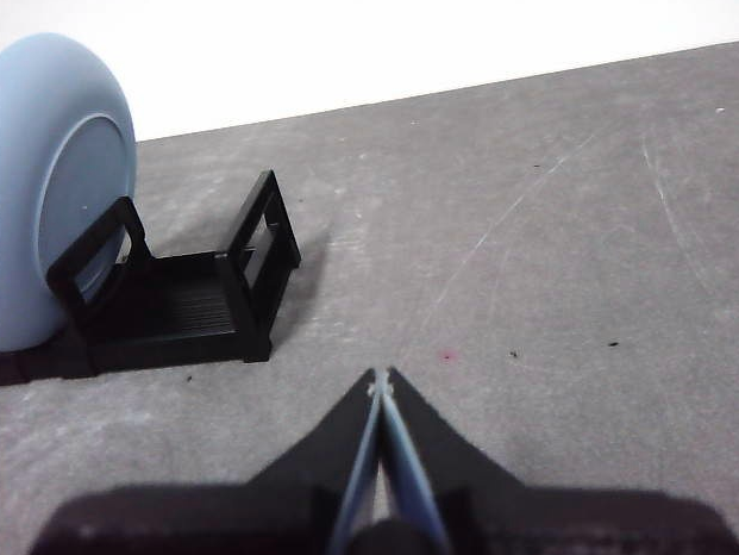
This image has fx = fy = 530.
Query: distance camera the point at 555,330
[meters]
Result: Around 0.307m
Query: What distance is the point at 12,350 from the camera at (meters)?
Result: Around 0.331m
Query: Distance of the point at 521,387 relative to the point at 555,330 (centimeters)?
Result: Around 4.9cm
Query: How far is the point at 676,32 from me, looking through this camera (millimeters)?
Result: Around 685mm
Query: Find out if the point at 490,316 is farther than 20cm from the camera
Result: Yep
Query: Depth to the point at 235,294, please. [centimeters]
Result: Around 31.0cm
